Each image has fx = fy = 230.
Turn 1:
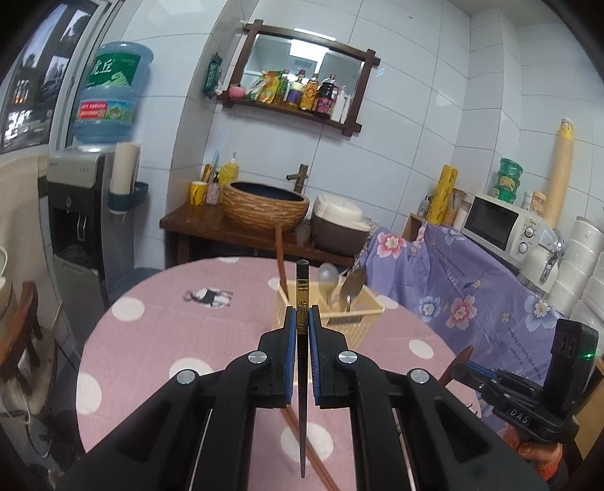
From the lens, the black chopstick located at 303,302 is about 11.9cm away.
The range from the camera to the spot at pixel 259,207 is 81.9cm.
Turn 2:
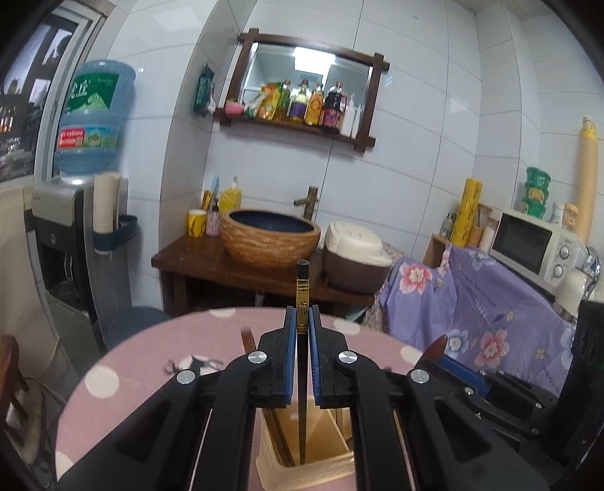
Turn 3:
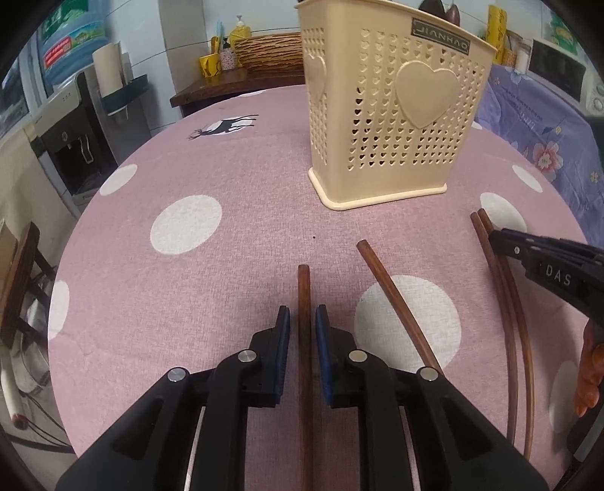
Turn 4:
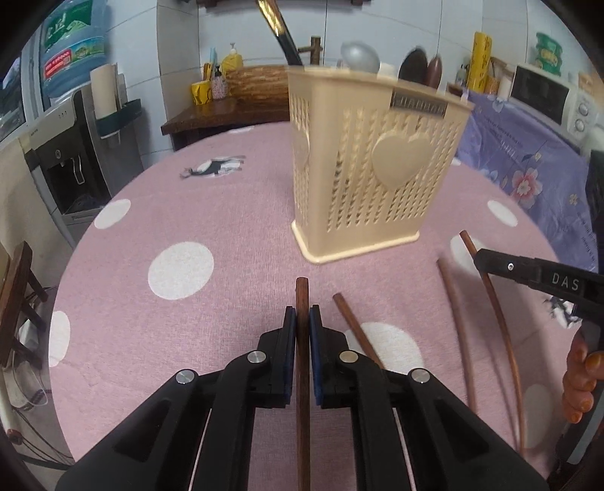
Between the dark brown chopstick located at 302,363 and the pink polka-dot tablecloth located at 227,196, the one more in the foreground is the dark brown chopstick.
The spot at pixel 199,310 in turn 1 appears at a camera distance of 41.3cm.
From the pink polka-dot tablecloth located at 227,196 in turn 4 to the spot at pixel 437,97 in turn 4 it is 25.0cm.
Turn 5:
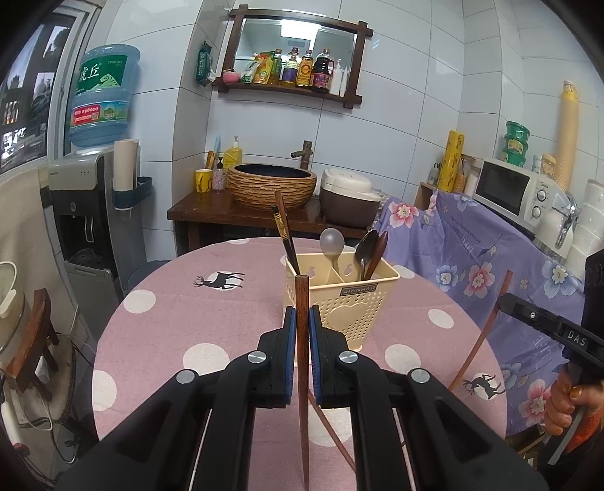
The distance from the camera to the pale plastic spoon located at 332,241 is 30.6cm.
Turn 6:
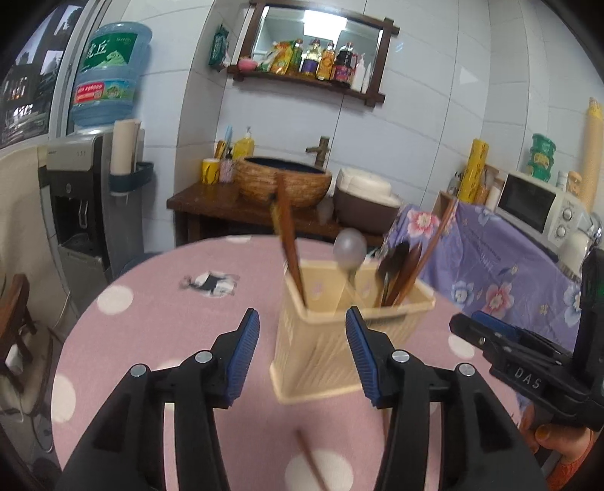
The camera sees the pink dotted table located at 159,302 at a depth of 31.3cm.
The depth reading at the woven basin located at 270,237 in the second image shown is 70.6cm.
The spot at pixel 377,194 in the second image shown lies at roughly 110.7cm from the camera.
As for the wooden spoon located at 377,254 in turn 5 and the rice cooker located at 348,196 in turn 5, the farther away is the rice cooker.
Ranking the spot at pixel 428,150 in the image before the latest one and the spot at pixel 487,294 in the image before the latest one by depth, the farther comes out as the spot at pixel 428,150 in the image before the latest one.
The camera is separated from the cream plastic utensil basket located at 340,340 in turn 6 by 17.9cm.
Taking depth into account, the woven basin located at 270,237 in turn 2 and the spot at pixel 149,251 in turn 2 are 47.6cm apart.
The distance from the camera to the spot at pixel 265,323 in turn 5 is 38.2cm.
